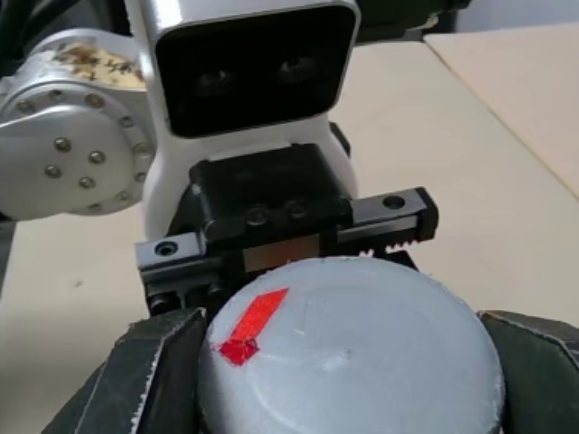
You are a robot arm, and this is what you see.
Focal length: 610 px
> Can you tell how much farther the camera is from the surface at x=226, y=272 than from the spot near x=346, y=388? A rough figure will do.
I'd say 6 cm.
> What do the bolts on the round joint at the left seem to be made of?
They seem to be made of metal.
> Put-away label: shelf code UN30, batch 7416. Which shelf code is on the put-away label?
UN30
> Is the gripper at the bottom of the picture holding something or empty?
Holding something
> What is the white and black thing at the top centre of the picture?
Part of a robot arm
